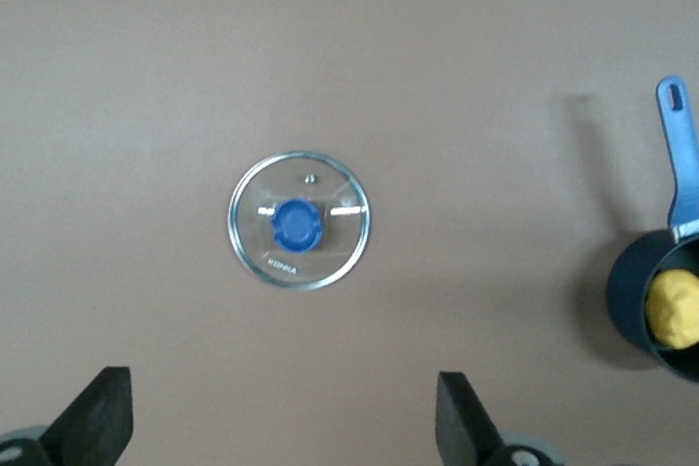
The distance between the camera and the pot comes out to 58 cm.
Edge to edge, the lid spans 17 cm.
